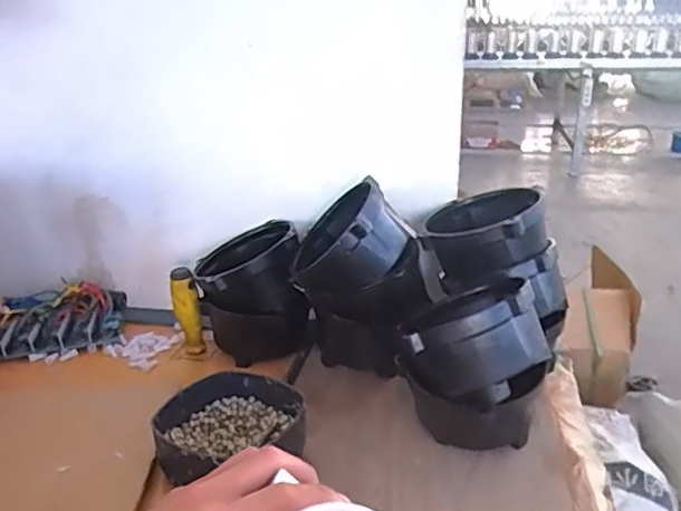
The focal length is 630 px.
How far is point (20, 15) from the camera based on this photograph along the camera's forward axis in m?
0.818

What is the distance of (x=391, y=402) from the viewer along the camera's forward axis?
2.193 ft

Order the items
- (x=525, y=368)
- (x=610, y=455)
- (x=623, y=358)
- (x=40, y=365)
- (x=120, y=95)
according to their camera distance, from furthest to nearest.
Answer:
1. (x=623, y=358)
2. (x=610, y=455)
3. (x=120, y=95)
4. (x=40, y=365)
5. (x=525, y=368)

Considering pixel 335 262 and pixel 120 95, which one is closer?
pixel 335 262

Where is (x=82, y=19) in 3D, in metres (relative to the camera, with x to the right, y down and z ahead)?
(-0.360, -0.329, 0.876)

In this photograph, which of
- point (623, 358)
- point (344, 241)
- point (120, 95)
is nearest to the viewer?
point (344, 241)

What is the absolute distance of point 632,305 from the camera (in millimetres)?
1805

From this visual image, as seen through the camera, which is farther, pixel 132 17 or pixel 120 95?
pixel 120 95

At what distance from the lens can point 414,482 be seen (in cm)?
54.6

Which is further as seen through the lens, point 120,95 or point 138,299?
point 120,95

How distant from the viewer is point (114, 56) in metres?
0.935

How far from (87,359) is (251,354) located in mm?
196

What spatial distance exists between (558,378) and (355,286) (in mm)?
251

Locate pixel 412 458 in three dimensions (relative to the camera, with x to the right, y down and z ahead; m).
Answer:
(0.066, 0.186, 0.578)

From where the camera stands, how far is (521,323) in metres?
0.527

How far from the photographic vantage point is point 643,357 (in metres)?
2.484

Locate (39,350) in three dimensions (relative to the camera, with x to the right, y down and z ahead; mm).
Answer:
(-362, 115, 757)

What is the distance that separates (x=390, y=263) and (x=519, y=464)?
223 mm

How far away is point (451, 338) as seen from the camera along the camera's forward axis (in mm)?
520

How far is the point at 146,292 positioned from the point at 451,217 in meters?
0.445

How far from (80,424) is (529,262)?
46.6 cm

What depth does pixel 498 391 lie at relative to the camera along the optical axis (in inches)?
20.76

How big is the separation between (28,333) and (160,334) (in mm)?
156
